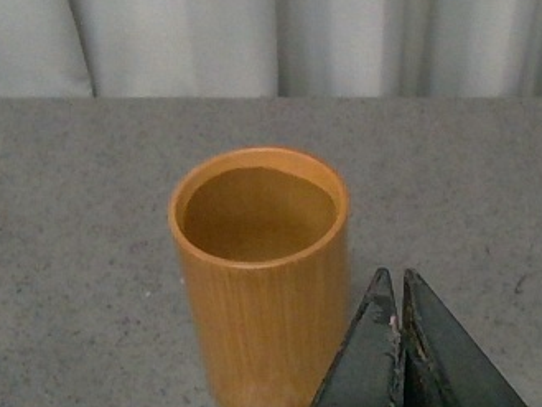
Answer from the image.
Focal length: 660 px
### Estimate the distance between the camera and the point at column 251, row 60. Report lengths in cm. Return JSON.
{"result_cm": 58.5}

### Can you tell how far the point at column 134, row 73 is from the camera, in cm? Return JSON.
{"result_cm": 61.7}

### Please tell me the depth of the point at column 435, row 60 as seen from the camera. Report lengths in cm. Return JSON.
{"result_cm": 61.8}

